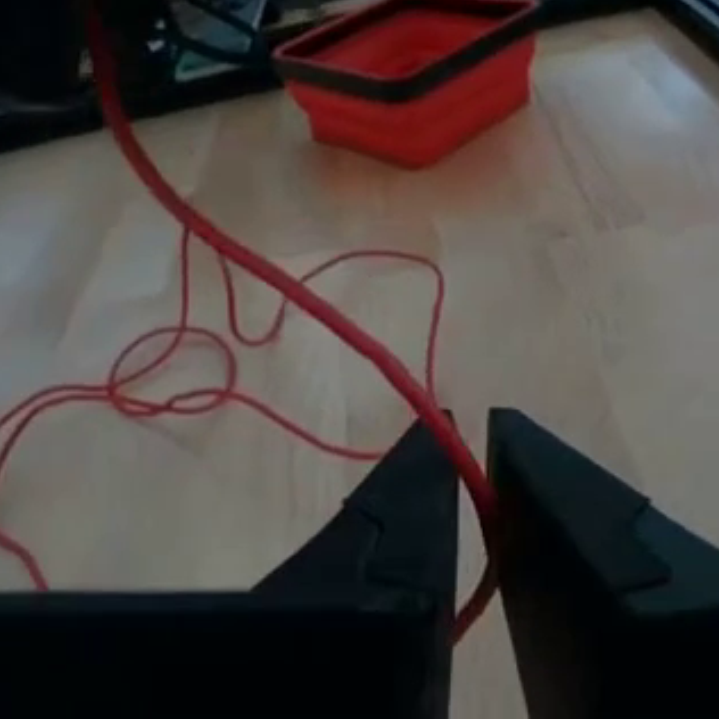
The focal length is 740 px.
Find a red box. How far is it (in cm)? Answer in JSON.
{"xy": [431, 92], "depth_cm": 35.7}
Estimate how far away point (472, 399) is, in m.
0.25
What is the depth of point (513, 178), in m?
0.36
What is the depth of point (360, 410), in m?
0.26
